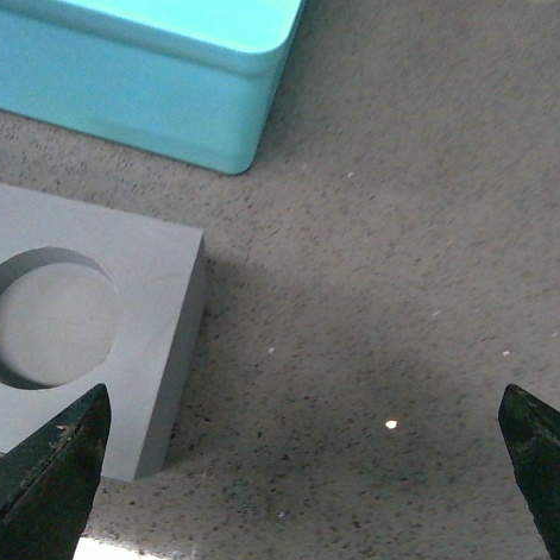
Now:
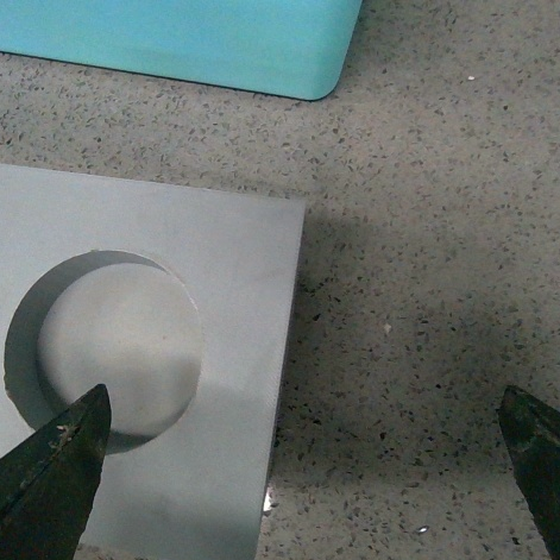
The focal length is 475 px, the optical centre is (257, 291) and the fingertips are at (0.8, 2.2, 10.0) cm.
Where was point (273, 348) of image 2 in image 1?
[166, 328]
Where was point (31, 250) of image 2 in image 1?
[0, 241]
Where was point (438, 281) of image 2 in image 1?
[313, 317]
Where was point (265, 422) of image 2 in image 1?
[154, 382]
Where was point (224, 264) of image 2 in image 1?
[141, 265]
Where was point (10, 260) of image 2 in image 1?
out of view
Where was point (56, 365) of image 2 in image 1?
[5, 332]
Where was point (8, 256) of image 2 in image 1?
out of view
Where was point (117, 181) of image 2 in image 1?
[72, 202]
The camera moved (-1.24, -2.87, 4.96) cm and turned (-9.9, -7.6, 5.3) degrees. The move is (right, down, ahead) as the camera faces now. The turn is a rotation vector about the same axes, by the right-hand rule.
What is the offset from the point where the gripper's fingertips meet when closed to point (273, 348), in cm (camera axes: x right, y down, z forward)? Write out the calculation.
Match in image 1: (166, 328)
Lens distortion: small
Corrected for the turn = (166, 328) rotated by (9.9, 7.6, -5.3) degrees = (230, 251)
Parallax in y = 251 - 348 = -97 px
Pixels from centre = 251 - 291 = -40 px
Depth = (focal length * move down - pixels from centre * move ahead) / parallax = (475 * (-2.87) - (-40) * 4.96) / (-97) = (-1363.25 - (-198.4)) / (-97) = -1164.85 / (-97) = 12.0 cm
Right of the camera = (x - centre x) * depth / focal length = (273 - 257) * 12.0 / 475 = 0.4 cm
Down from the camera = (y - centre y) * depth / focal length = (348 - 291) * 12.0 / 475 = 1.4 cm
Offset = (right, down, depth) - fingertips = (0.4, 1.4, 12.0) - (0.8, 2.2, 10.0) = (-0.4, -0.8, 2.0) cm
Between the fingers? no
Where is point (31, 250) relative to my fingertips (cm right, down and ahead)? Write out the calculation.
Match in image 1: (0, 241)
Lens distortion: small
Corrected for the turn = (0, 241) rotated by (9.9, 7.6, -5.3) degrees = (63, 182)
Parallax in y = 182 - 250 = -68 px
Pixels from centre = 182 - 291 = -109 px
Depth = (focal length * move down - pixels from centre * move ahead) / parallax = (475 * (-2.87) - (-109) * 4.96) / (-68) = (-1363.25 - (-540.64)) / (-68) = -822.61 / (-68) = 12.1 cm
Right of the camera = (x - centre x) * depth / focal length = (31 - 257) * 12.1 / 475 = -5.8 cm
Down from the camera = (y - centre y) * depth / focal length = (250 - 291) * 12.1 / 475 = -1.0 cm
Offset = (right, down, depth) - fingertips = (-5.8, -1.0, 12.1) - (0.8, 2.2, 10.0) = (-6.6, -3.2, 2.1) cm
Between the fingers? no
